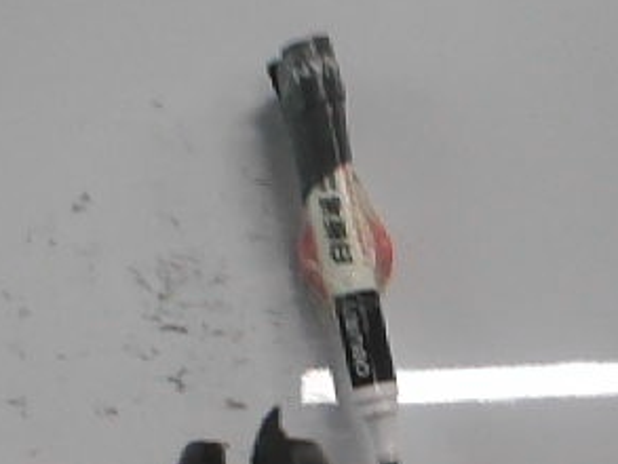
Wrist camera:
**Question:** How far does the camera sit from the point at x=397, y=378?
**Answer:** 31.0 centimetres.

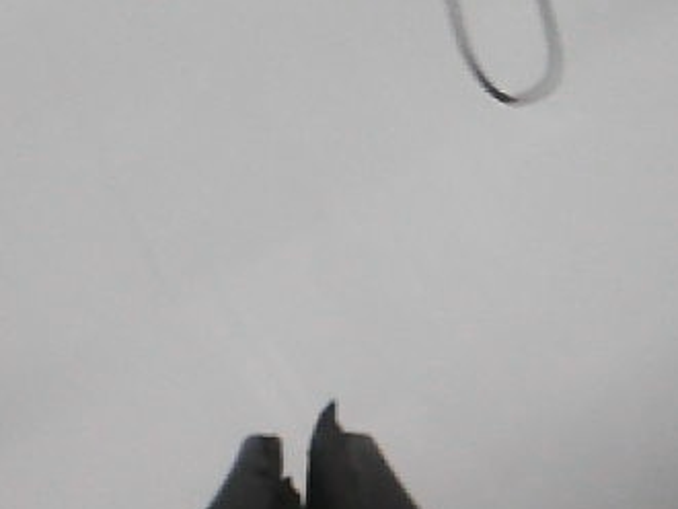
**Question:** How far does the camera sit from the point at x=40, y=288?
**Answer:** 32.6 centimetres.

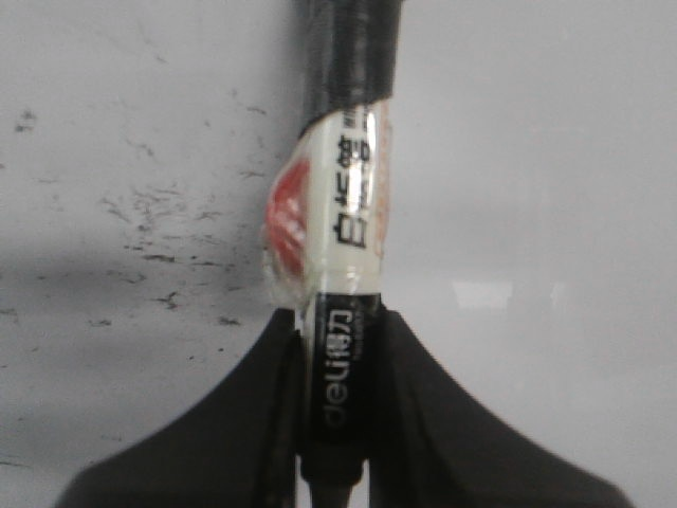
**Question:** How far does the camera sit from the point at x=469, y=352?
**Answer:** 17.9 centimetres.

